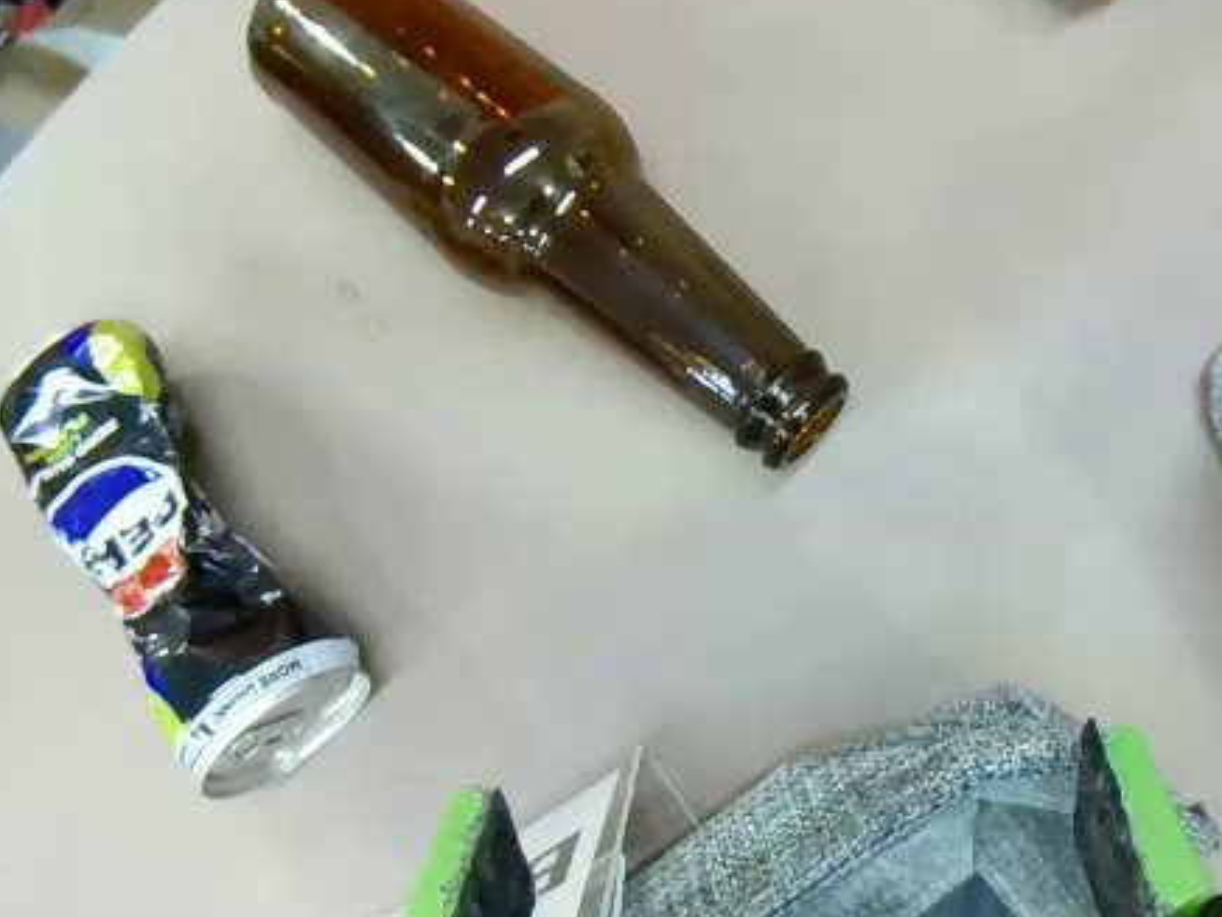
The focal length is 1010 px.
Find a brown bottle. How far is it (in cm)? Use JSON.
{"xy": [545, 192], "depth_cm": 21.7}
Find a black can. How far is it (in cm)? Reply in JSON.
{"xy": [172, 565], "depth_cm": 22.3}
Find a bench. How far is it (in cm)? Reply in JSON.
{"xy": [1030, 332], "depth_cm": 24.2}
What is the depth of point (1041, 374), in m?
0.240
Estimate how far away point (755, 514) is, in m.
0.247
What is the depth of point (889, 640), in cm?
23.9
